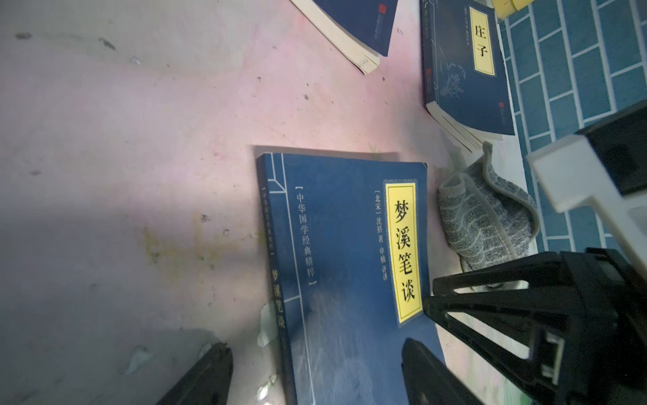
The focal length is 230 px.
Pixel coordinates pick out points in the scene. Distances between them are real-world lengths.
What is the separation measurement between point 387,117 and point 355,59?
5.0 cm

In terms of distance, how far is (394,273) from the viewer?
0.155 meters

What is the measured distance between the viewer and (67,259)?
0.073 meters

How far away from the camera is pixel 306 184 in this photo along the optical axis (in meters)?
0.119

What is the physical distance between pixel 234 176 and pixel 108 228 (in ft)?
0.162

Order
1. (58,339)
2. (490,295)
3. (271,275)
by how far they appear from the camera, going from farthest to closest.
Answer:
(490,295) > (271,275) > (58,339)

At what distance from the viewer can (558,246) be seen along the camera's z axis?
50.8cm

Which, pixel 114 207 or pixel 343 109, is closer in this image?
pixel 114 207

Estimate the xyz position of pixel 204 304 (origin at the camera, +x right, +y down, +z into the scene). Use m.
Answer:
(-0.046, 0.034, 0.094)

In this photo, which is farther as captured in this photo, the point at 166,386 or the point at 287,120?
the point at 287,120

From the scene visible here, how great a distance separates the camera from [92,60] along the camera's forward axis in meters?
0.082

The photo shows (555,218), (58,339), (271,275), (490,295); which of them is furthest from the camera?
(555,218)

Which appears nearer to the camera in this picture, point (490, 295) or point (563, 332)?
point (563, 332)

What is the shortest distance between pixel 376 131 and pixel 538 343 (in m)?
0.156

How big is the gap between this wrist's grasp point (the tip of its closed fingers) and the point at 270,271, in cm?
3.8

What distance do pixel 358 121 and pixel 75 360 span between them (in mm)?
180

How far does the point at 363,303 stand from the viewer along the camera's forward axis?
0.444 feet

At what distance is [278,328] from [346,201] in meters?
0.073

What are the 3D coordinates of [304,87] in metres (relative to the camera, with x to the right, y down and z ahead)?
(-0.007, -0.074, 0.140)

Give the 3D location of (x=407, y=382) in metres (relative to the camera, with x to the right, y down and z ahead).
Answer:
(0.035, 0.060, 0.088)

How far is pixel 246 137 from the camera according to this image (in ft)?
0.373

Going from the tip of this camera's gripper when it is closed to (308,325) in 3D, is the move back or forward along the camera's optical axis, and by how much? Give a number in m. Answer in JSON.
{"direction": "forward", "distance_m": 0.018}

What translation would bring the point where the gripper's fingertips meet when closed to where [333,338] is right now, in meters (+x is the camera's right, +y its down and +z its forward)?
(0.009, 0.010, 0.025)

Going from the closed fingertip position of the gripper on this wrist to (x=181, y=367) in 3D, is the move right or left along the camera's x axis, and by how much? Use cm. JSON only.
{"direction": "left", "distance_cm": 5.2}

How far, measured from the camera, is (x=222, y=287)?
99 mm

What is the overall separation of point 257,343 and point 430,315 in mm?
134

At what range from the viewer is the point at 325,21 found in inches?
5.79
